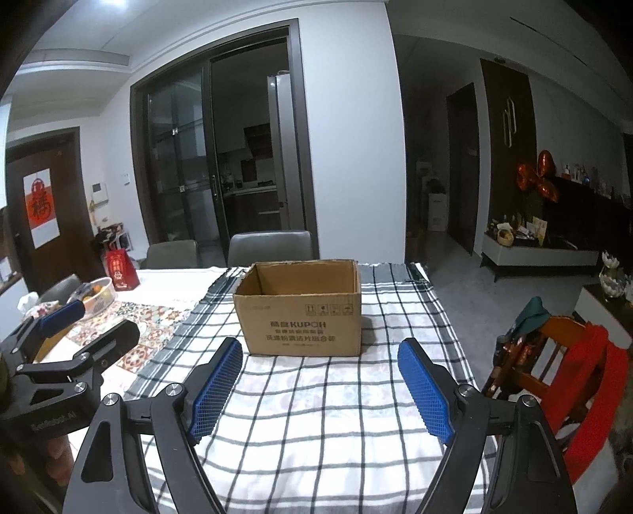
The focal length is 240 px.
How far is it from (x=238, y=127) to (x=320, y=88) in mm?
2669

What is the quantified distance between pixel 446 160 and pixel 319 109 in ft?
8.618

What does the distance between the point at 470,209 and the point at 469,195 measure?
18.1cm

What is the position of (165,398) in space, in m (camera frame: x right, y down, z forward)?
(-0.060, 0.049, 0.072)

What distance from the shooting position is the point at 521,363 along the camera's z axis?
43.4 cm

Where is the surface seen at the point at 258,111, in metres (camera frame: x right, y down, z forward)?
(-0.955, -2.482, 3.078)

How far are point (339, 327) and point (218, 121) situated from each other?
162.52 inches

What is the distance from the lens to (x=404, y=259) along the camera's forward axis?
1.650m

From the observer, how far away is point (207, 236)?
1896mm

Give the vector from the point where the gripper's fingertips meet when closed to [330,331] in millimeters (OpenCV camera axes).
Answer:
(18, 73, 311)

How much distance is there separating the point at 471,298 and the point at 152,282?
7.294 ft

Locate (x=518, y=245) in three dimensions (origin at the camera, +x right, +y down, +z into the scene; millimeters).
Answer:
(1914, -258, 1767)

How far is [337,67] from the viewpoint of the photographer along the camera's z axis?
3.661 feet

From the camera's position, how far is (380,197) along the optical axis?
1.481 m

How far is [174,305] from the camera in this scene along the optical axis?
0.706 metres

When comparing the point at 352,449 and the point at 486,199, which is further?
the point at 486,199

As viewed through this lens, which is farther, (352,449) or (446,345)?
(446,345)

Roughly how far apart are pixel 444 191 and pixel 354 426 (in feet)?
12.099

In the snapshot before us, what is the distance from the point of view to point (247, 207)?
361.1 cm

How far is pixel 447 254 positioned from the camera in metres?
2.648

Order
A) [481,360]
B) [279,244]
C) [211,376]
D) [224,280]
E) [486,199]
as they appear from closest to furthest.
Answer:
[211,376], [224,280], [279,244], [481,360], [486,199]

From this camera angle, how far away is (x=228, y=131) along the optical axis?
3261mm

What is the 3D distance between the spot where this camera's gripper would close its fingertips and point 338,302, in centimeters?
28.2

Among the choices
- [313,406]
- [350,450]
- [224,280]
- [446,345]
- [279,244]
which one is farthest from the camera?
[279,244]

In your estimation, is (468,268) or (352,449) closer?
(352,449)

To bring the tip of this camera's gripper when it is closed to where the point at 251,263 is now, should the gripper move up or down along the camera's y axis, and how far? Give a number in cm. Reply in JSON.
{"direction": "up", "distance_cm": 7.4}

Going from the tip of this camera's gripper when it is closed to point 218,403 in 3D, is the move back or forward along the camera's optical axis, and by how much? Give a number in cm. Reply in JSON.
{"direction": "back", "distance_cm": 3.9}
